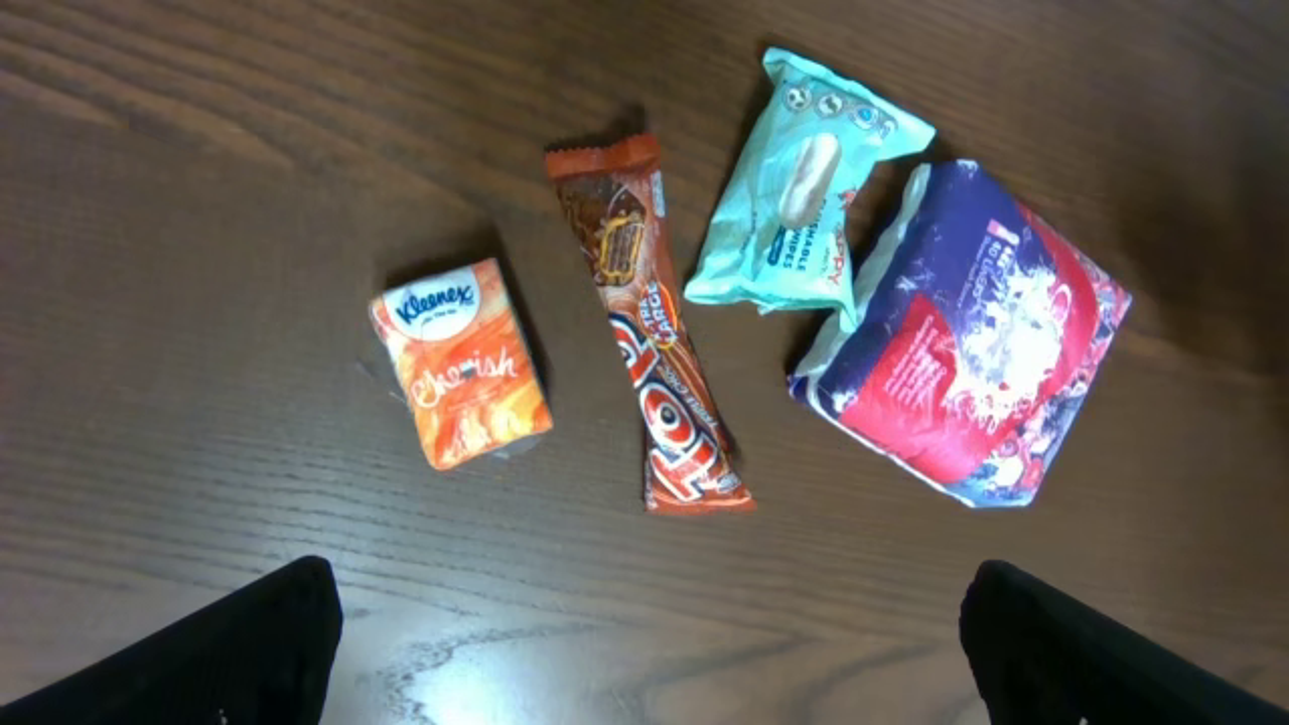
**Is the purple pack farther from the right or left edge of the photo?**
left

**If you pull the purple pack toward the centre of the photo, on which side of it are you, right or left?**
left

